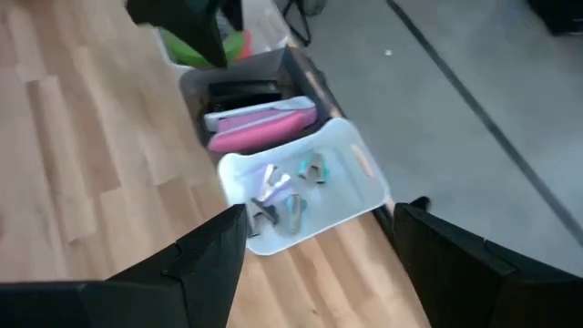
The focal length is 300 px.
For alignment with the pink stapler, is a left correction of the hand required? Answer: Yes
How far is the pink stapler beyond where the jaws currently end, along the gripper axis? Answer: 32.3cm
